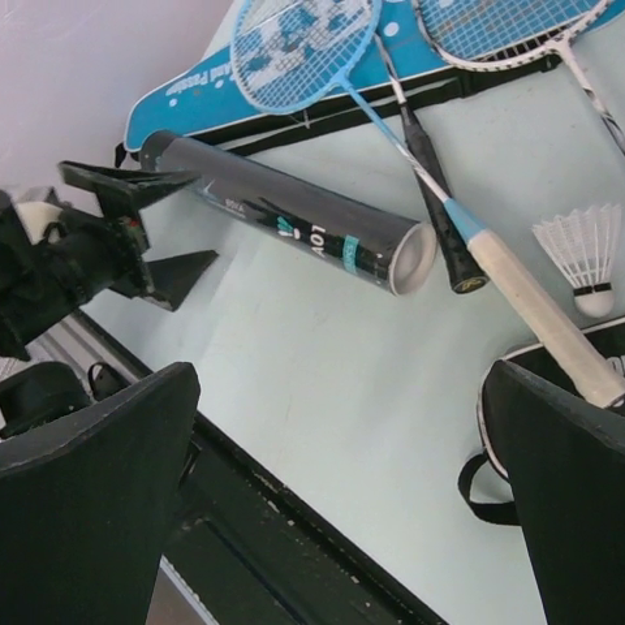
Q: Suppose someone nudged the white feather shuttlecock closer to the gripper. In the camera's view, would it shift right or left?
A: Left.
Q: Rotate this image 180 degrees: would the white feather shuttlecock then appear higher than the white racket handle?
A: No.
